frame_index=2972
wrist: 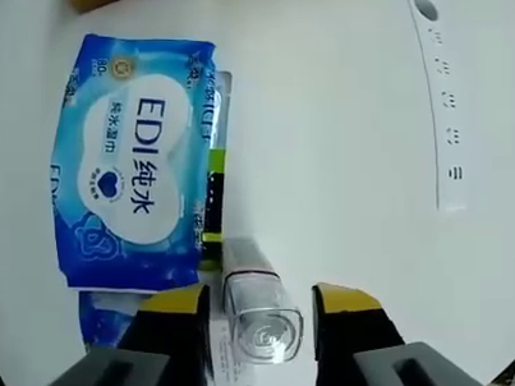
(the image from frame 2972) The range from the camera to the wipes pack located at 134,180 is 6.1 inches.
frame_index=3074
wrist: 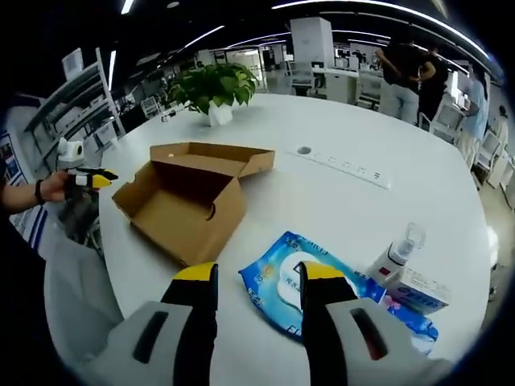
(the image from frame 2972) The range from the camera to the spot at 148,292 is 6.1 inches.
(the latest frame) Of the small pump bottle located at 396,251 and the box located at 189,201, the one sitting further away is the box.
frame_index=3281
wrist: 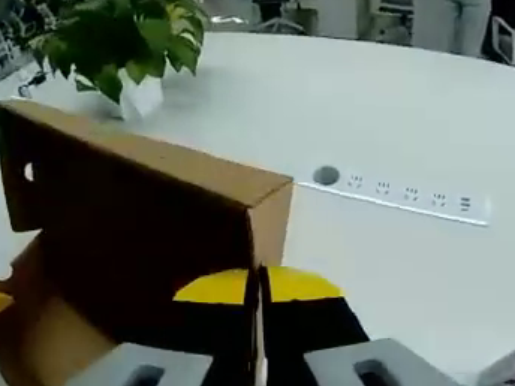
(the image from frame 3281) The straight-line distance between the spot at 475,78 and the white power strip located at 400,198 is 18.4 inches.
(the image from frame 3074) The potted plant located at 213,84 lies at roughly 21.2 inches from the camera.
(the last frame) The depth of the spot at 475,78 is 23.4 inches.
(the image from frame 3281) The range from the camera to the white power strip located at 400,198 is 15.8 inches.
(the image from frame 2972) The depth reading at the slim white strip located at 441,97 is 9.2 inches.
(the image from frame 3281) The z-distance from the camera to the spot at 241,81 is 27.6 inches.
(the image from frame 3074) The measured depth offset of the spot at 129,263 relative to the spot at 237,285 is 1.6 inches.
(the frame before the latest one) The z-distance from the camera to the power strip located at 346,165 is 15.0 inches.
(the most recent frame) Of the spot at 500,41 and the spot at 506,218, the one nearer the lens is the spot at 506,218.
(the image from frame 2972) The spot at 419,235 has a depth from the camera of 9.3 inches.
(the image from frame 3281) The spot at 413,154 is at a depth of 17.9 inches.
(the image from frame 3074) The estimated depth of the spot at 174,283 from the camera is 3.1 inches.
